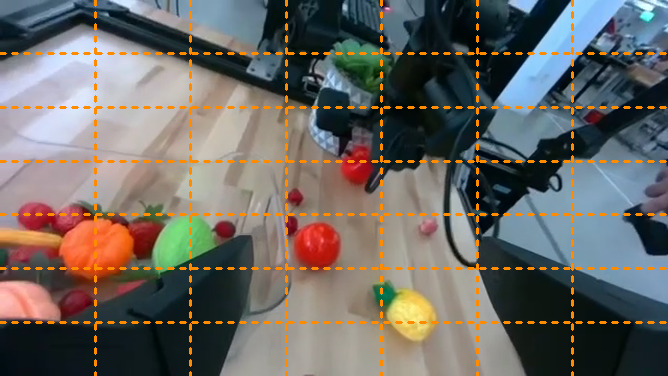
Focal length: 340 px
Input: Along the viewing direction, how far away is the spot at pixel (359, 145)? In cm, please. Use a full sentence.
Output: In this image, the depth of the spot at pixel (359, 145) is roughly 54.1 centimetres.
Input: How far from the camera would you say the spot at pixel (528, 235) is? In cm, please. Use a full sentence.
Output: Seen from the camera, the spot at pixel (528, 235) lies at a depth of 231.5 centimetres.
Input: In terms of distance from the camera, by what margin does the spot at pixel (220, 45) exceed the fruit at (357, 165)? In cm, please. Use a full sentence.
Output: The depth of the spot at pixel (220, 45) minus the depth of the fruit at (357, 165) comes out to 19.0 centimetres.
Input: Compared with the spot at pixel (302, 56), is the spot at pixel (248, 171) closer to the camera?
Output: yes
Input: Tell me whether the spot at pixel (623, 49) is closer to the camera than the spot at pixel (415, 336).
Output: no
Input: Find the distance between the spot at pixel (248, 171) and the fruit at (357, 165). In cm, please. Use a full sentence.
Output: The real-world distance between the spot at pixel (248, 171) and the fruit at (357, 165) is approximately 16.1 centimetres.
